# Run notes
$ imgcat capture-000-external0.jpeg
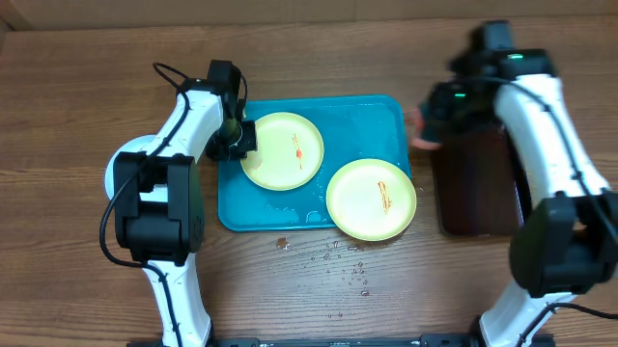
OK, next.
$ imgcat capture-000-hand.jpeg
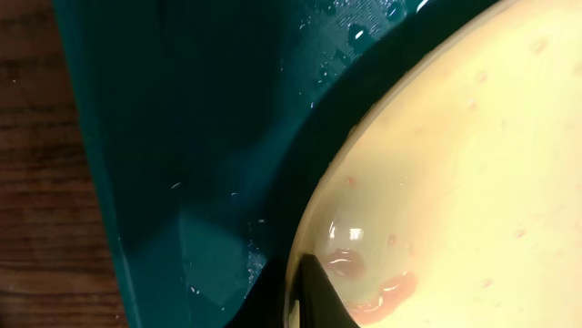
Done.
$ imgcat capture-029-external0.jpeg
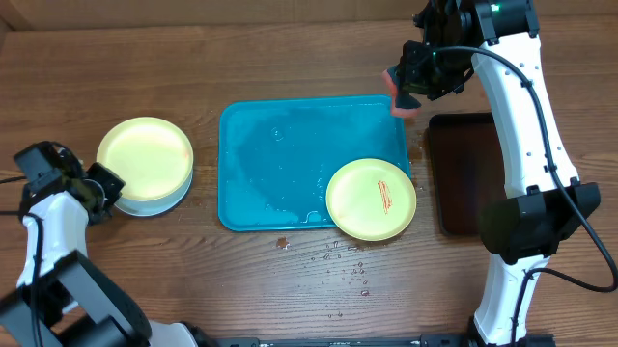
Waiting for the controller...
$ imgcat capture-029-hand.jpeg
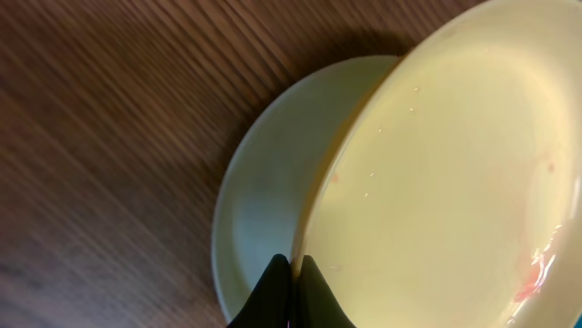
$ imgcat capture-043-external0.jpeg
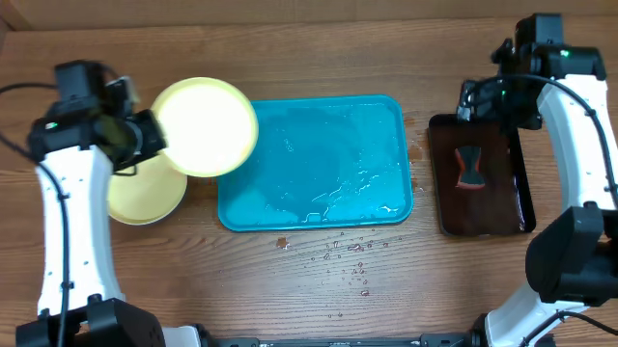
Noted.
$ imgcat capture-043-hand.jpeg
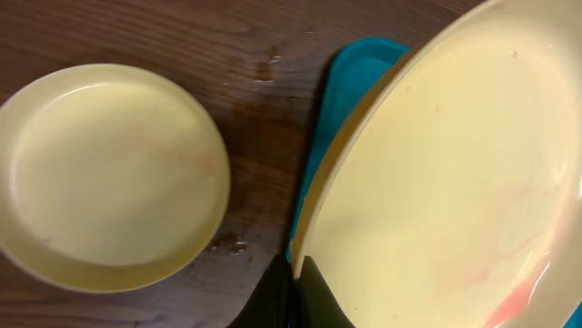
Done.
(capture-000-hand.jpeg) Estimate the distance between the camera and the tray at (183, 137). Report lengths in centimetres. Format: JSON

{"result_cm": 8.1}

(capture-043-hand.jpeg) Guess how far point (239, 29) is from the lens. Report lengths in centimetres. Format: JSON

{"result_cm": 27.7}

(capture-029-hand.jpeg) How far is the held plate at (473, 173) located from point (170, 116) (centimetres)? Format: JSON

{"result_cm": 14.0}

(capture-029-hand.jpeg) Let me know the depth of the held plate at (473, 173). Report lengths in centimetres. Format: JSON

{"result_cm": 12.2}

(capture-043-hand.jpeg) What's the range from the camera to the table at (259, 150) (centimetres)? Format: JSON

{"result_cm": 28.6}

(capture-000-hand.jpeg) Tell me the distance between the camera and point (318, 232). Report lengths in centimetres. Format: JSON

{"result_cm": 9.4}

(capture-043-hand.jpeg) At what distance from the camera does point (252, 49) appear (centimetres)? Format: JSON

{"result_cm": 28.0}

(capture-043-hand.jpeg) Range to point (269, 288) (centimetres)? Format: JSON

{"result_cm": 7.0}

